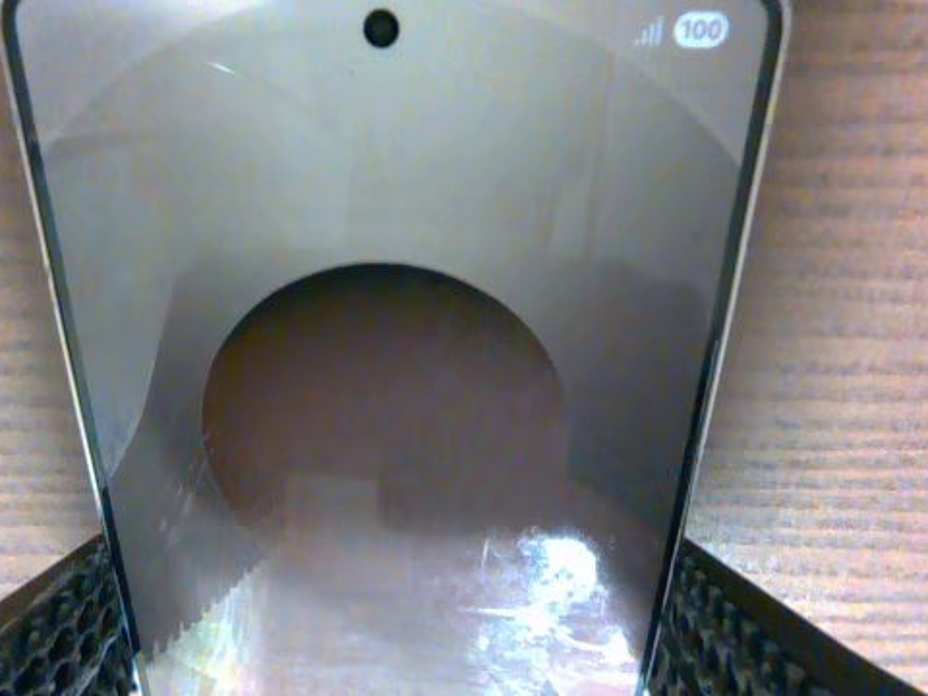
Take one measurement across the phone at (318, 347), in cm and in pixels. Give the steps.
Actual span ~ 8.3 cm
Edges: (64, 347), (724, 347)
Span in pixels = 724 - 64 = 660 px
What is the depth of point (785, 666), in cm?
6.1
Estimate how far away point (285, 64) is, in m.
0.062
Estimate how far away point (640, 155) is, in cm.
6.7
